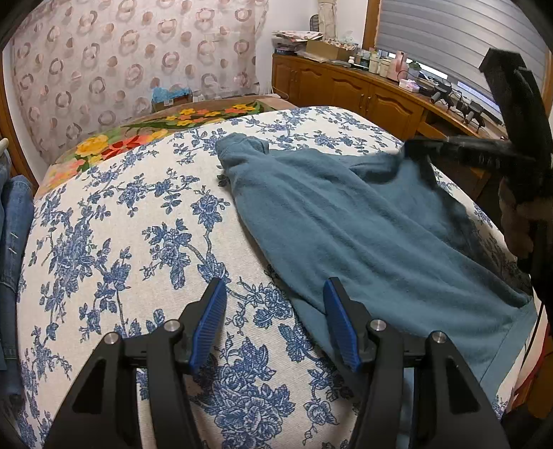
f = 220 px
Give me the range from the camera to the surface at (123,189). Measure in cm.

~17.5 cm

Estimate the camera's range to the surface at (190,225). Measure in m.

~0.153 m

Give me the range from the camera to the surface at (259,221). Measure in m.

~0.139 m

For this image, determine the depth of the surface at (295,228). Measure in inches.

~5.2 in

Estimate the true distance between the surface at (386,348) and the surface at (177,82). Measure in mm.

~1992 mm

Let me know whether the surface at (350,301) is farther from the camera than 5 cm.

yes

